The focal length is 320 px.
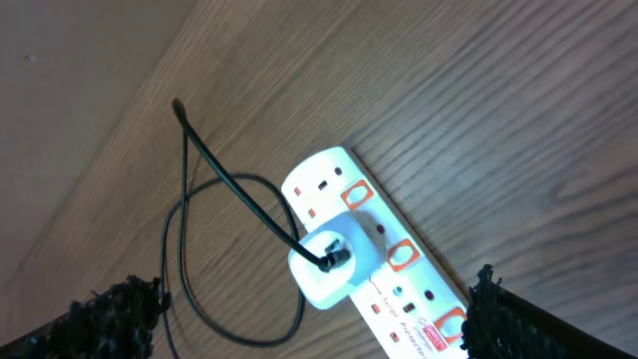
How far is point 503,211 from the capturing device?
0.723 feet

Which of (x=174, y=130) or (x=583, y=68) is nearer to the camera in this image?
(x=583, y=68)

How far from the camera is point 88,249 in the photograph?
493 millimetres

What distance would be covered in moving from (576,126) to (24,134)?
570 mm

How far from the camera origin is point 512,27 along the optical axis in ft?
0.721

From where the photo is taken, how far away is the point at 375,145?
267 millimetres

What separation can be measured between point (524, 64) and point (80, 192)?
0.602m

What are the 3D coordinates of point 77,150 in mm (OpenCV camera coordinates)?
(-348, -40, 467)

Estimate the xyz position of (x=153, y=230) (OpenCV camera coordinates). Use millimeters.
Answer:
(-209, 68, 413)

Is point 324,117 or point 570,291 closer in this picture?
point 570,291

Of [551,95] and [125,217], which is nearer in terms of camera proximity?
[551,95]

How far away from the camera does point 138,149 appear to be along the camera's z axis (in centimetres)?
43.3

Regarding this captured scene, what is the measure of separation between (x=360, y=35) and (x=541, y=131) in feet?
0.517

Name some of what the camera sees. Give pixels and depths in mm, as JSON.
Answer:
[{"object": "white plug block", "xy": [321, 283], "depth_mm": 222}]

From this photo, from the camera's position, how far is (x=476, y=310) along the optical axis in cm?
9.2

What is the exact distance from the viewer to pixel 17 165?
1.431ft

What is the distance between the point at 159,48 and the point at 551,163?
0.431 meters

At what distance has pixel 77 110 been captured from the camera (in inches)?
16.34
